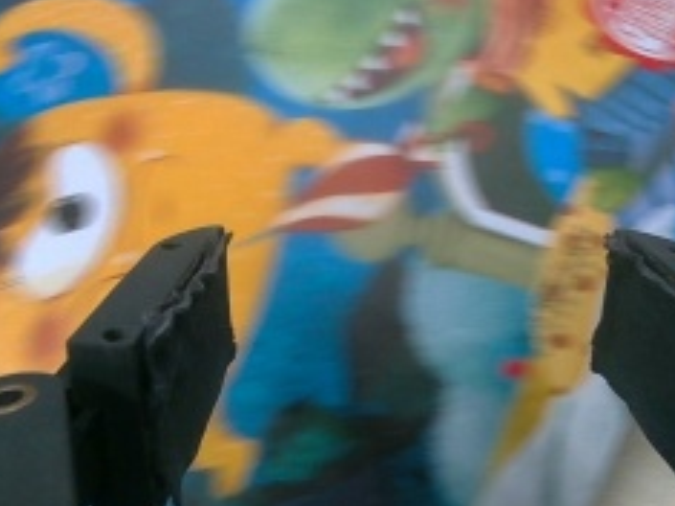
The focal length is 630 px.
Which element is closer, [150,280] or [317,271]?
[150,280]

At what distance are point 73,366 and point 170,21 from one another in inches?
4.40

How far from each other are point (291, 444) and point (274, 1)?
0.106 metres

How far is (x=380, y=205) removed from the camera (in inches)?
5.54

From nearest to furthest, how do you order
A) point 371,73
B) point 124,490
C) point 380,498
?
point 124,490 → point 380,498 → point 371,73

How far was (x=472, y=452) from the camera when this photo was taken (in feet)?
0.422

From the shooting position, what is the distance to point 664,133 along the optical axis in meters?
0.150

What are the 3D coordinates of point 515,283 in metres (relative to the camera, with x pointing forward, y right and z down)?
(0.137, 0.039, 0.007)

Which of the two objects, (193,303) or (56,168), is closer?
(193,303)

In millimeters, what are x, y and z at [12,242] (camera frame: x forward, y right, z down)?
(137, -70, -2)

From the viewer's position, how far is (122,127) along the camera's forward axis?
14.5 cm

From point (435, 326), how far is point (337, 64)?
67mm

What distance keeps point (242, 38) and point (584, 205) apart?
0.091m

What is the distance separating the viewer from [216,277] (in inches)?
3.49

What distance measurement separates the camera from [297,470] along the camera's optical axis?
0.417 ft

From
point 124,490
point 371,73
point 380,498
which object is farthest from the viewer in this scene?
point 371,73

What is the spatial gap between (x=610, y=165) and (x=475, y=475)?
0.257ft

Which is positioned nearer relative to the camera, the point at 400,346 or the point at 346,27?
the point at 400,346

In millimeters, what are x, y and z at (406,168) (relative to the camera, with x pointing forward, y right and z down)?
(143, 16, -20)

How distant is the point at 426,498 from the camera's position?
0.126 m

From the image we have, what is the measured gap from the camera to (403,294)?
0.136 meters

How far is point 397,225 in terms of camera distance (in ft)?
0.459

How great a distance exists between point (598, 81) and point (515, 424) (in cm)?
8.7
